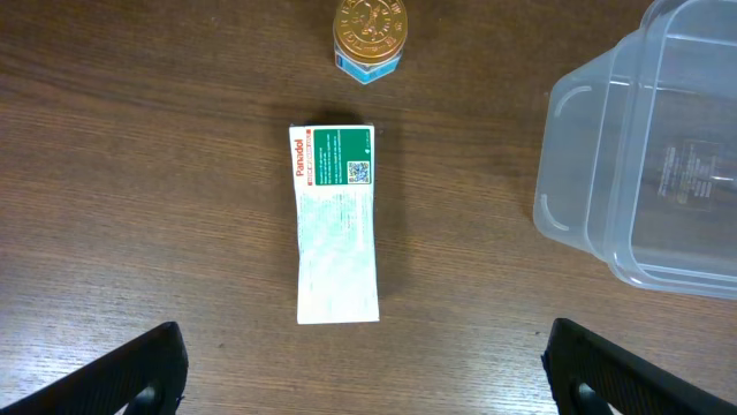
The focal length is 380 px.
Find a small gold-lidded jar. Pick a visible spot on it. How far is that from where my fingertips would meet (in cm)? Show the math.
Where the fingertips would meet: at (366, 341), depth ≈ 9.5 cm
Small gold-lidded jar: at (370, 24), depth ≈ 19.8 cm
Ahead = object depth - fingertip depth = 19.8 - 9.5 = 10.3 cm
Right of the fingertips ≈ 0.1 cm
Down from the fingertips ≈ -13.1 cm
Total distance = sqrt(ahead^2 + right^2 + down^2) = sqrt(10.3^2 + 0.1^2 + (-13.1)^2) = 16.7 cm
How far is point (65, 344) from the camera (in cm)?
25.0
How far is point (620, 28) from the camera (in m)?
0.258
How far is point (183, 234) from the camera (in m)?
0.250
